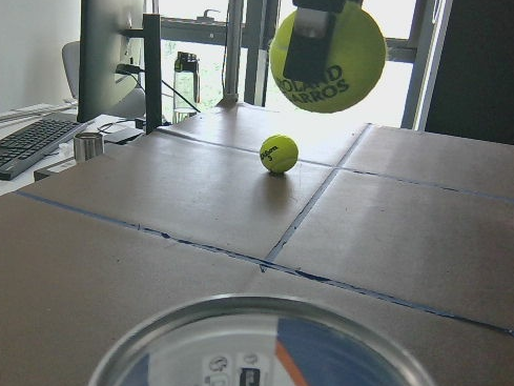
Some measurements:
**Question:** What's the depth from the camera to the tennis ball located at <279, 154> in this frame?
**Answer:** 0.840 metres

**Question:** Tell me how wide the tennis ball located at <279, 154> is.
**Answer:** 0.065 metres

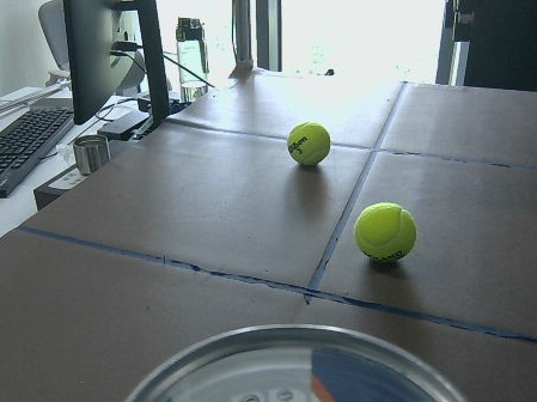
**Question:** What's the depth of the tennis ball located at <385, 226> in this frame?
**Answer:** 0.610 metres

